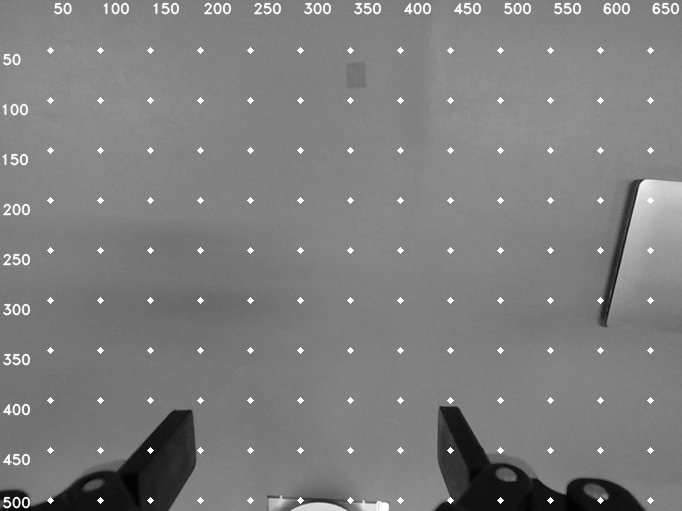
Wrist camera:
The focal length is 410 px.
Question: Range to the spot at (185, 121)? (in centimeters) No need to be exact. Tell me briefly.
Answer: Its depth is about 52 cm.

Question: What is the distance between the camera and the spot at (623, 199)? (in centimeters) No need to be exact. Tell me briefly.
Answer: About 55 cm from the camera.

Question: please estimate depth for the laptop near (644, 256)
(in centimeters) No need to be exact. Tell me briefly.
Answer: About 56 cm from the camera.

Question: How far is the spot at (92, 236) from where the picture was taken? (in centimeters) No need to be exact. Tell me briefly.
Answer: I'd estimate 56 cm.

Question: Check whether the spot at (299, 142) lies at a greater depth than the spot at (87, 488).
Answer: Yep.

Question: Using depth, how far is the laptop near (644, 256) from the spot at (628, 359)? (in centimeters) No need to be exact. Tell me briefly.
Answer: It comes to 16 cm.

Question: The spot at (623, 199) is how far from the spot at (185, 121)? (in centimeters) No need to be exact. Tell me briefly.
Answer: About 58 cm.

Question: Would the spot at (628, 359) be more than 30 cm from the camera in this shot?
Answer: Yep.

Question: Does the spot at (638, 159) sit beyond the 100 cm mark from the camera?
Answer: Nope.

